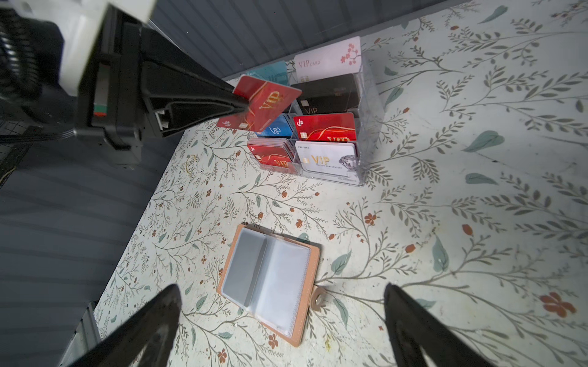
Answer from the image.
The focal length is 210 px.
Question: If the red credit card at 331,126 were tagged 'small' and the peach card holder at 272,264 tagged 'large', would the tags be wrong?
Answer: no

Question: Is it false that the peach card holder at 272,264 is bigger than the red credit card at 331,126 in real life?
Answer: no

